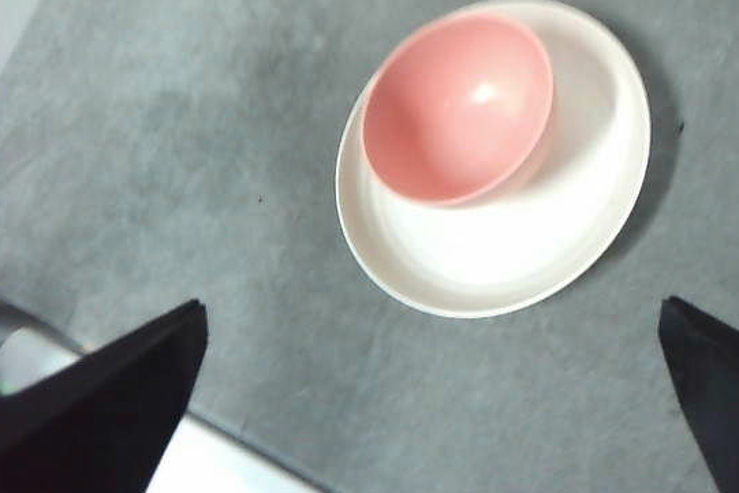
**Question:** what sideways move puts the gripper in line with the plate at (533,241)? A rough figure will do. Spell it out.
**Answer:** Six centimetres to the right.

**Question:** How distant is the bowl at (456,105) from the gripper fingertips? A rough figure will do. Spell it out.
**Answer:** Twenty-nine centimetres.

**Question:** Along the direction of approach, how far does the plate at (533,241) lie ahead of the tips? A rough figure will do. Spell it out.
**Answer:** Twenty-one centimetres.

